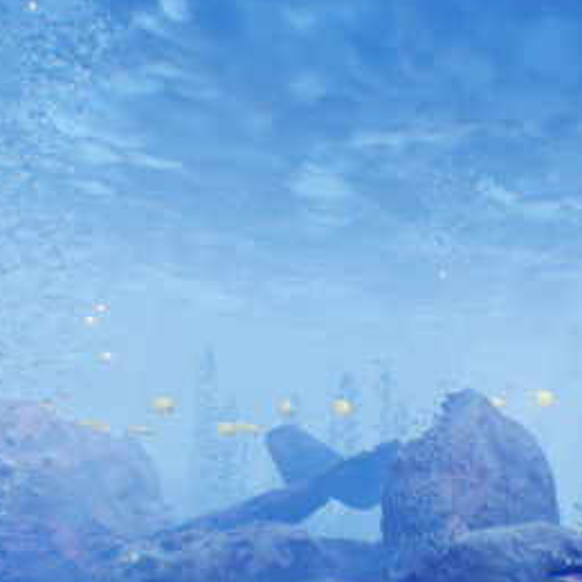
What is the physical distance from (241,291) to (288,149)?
22977 millimetres

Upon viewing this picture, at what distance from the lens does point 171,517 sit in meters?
16.8

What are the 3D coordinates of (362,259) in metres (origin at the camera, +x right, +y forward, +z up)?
(3.57, 34.25, 1.29)

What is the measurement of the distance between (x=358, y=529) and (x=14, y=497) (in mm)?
17821

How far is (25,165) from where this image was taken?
90.6 feet

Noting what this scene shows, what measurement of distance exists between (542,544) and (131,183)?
22.9 metres

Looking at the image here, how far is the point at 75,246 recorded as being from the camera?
38.8 m

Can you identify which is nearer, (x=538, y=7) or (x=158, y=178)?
(x=538, y=7)

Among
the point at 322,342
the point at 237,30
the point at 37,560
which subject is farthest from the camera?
the point at 322,342

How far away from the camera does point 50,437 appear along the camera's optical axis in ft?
54.3

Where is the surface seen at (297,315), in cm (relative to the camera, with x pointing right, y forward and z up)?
(78, 5159, -202)

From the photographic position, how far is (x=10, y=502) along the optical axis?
49.7ft

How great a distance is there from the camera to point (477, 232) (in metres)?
28.0

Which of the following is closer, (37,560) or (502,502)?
(502,502)

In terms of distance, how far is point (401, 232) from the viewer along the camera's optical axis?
29.4 m

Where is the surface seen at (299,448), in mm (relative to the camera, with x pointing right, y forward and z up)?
(274, 16687, -3751)

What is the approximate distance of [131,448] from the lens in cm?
2452

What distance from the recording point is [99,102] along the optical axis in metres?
21.6

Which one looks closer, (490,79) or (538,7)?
(538,7)

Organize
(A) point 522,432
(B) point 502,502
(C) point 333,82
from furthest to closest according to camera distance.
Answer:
(C) point 333,82 > (A) point 522,432 > (B) point 502,502

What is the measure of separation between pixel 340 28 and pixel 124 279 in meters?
32.2

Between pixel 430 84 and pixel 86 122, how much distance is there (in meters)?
10.6

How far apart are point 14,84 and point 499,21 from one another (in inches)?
510
